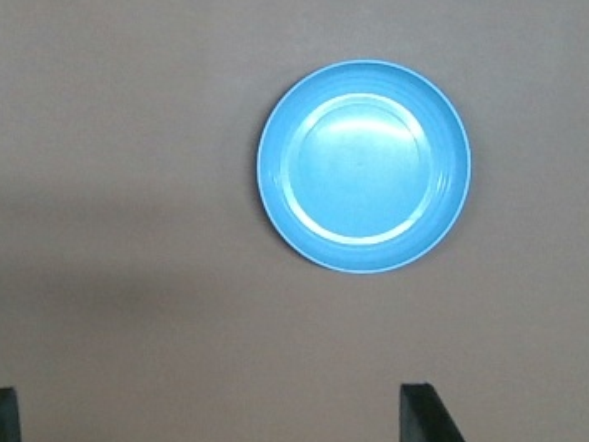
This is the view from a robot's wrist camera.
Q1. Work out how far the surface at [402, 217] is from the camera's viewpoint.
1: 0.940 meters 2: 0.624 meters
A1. 2

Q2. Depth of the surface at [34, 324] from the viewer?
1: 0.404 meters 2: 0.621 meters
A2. 2

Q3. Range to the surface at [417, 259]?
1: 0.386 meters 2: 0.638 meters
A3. 2

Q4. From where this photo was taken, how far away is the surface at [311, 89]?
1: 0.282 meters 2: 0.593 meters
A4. 2

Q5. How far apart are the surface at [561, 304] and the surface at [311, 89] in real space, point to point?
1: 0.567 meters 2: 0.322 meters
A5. 2

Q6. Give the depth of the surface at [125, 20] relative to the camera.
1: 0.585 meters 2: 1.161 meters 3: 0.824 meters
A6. 1

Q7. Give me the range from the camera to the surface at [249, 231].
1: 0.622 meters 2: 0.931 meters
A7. 1

